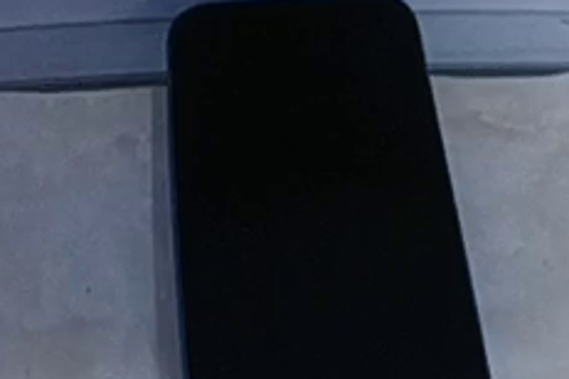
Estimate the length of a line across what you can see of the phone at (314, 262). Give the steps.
True size ≈ 7.0 cm
Opposite edges: (177, 279), (461, 244)
Size in pixels = √((461 − 177)² + (279 − 244)²) = 286 px
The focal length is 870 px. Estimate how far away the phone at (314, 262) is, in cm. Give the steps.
Depth = focal length × true size ÷ size in pixels = 870 × 7.0 ÷ 286 = 21.3 cm
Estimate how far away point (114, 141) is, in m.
0.227
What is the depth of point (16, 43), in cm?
25.2
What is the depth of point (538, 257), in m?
0.228
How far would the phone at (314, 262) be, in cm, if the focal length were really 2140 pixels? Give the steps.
Depth = focal length × true size ÷ size in pixels = 2140 × 7.0 ÷ 286 = 52.4 cm
